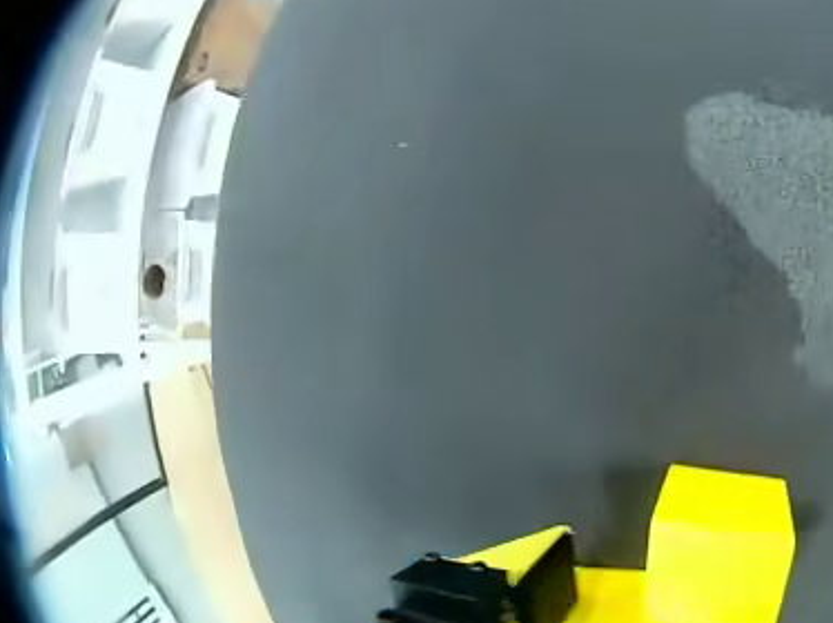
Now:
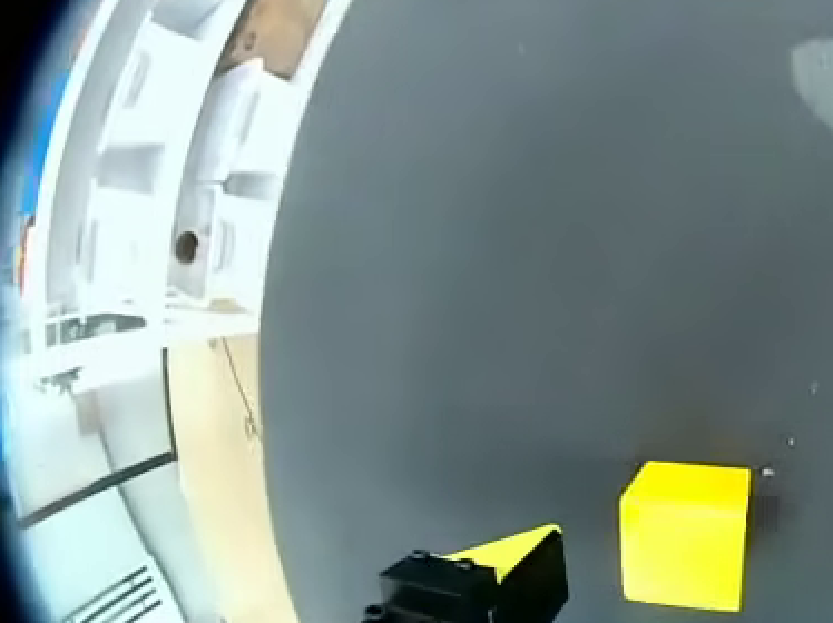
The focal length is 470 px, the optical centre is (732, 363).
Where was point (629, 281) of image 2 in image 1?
[531, 399]
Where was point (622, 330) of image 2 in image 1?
[532, 447]
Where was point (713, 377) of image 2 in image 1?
[624, 492]
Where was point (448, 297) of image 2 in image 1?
[373, 408]
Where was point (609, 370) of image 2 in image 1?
[526, 484]
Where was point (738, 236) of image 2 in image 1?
[634, 350]
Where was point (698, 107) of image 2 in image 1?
[582, 199]
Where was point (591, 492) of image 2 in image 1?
hidden
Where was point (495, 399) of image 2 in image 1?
[431, 505]
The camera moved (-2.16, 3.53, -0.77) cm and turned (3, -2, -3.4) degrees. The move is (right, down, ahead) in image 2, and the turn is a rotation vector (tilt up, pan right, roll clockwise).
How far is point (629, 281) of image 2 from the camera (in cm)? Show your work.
Same point in image 1: (531, 399)
Lens distortion: too large to triangulate
Estimated depth ≈ 12.5 cm
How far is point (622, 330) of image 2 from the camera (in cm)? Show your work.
Same point in image 1: (532, 447)
Lens distortion: too large to triangulate
Estimated depth ≈ 12.7 cm
